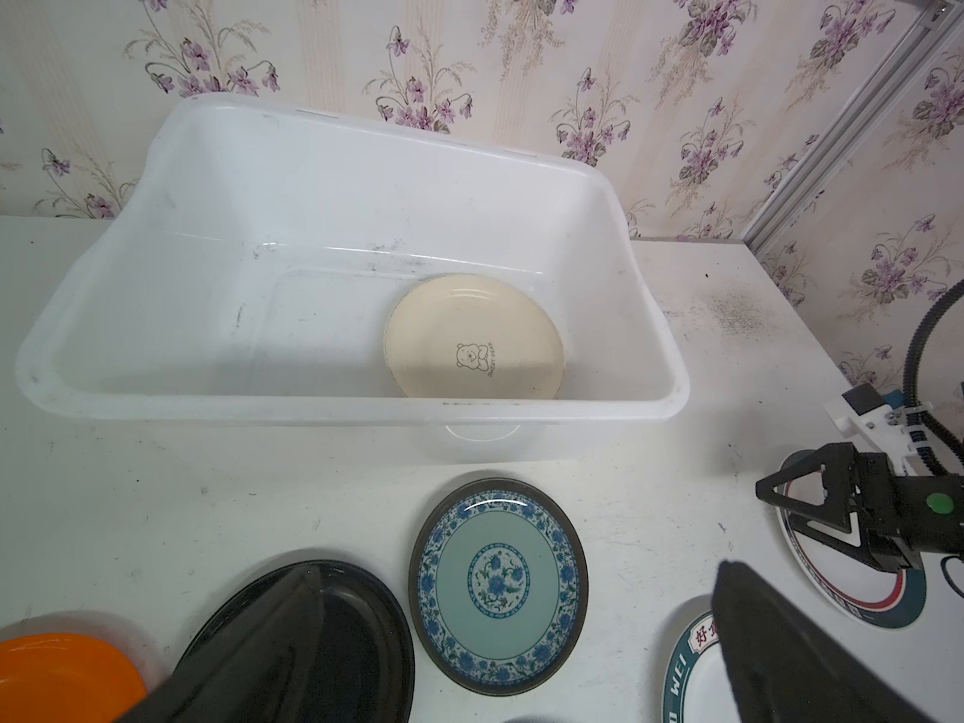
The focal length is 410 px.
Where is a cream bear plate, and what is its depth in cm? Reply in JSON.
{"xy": [470, 337], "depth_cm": 45.4}
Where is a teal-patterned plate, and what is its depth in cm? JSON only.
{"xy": [499, 581], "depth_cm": 34.3}
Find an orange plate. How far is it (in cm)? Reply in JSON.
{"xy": [44, 679], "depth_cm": 24.0}
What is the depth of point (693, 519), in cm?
42.7
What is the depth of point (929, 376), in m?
0.61
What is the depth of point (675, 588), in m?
0.38
